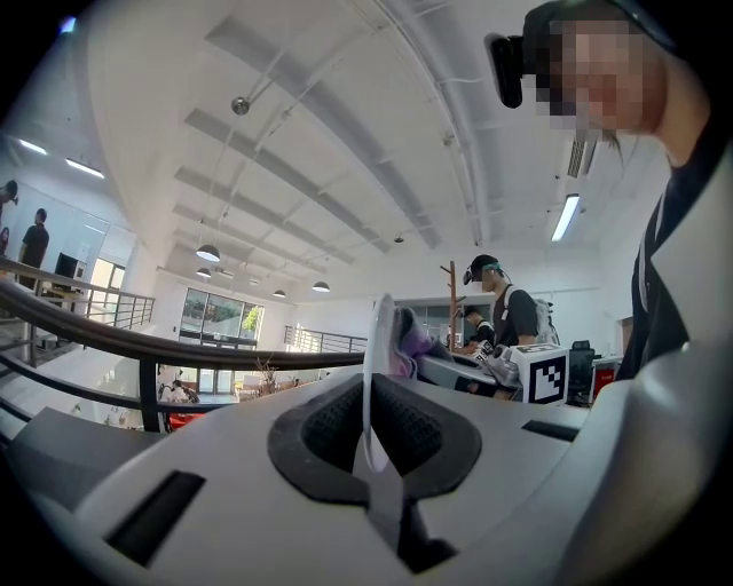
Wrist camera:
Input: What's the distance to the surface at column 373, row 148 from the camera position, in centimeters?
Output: Close to 218.4 centimeters.
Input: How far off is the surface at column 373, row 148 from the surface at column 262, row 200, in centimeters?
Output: Around 297.9 centimeters.
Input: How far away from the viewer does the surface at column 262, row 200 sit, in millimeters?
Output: I'd say 3586 millimeters.
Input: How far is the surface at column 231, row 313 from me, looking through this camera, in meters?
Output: 6.140 meters from the camera.
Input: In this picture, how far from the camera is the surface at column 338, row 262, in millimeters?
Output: Somewhere near 6245 millimeters.
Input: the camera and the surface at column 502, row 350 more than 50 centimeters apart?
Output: no
